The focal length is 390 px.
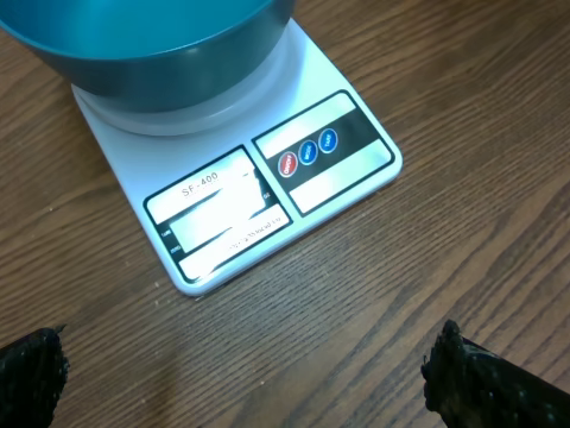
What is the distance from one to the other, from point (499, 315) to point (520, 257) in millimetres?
37

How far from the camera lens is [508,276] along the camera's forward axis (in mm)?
225

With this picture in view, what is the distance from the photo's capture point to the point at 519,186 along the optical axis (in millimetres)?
245

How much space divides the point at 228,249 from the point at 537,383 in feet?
0.522

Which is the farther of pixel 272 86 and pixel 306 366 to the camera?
pixel 272 86

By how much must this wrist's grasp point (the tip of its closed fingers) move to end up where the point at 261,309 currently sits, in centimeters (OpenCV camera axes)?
(-0.4, 1.9, 12.0)

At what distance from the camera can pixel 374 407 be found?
0.653 feet

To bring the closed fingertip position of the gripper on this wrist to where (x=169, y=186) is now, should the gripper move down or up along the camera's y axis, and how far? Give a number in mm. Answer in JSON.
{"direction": "up", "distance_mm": 50}

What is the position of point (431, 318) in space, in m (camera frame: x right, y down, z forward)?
(0.079, 0.056, 0.216)

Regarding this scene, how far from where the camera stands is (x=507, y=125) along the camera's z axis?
0.260m

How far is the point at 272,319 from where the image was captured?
21.3 cm

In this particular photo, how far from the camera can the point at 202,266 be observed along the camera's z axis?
20.7 cm

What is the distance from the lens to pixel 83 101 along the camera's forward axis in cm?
23.3

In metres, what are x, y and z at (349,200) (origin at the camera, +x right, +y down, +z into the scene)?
(0.037, -0.008, 0.225)

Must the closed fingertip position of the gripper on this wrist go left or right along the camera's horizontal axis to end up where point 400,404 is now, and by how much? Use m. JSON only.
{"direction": "right", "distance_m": 0.067}

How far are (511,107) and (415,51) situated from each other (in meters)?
0.074

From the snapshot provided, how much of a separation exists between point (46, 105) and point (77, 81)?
11.3 centimetres

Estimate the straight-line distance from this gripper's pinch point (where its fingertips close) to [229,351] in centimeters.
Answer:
12.1

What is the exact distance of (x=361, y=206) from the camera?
0.780ft

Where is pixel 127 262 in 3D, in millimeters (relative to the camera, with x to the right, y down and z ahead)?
(-94, 29, 222)

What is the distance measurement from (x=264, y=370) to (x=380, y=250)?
9.4 cm

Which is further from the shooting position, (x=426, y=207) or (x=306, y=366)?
(x=426, y=207)

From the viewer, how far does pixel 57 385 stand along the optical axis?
8.9 centimetres

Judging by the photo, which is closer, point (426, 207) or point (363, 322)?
point (363, 322)

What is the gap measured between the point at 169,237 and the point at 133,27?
0.448 ft
